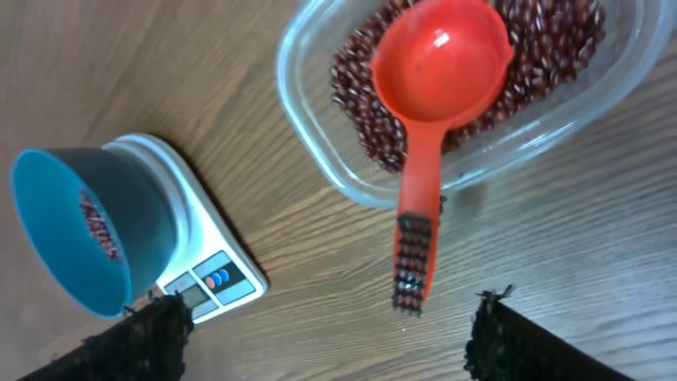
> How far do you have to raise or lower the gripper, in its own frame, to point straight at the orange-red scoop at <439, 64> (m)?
Up 0.056 meters
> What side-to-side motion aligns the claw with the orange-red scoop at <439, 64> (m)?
Right 0.053 meters
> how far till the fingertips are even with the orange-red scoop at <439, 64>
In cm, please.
11.5 centimeters
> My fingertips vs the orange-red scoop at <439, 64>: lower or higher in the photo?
Lower
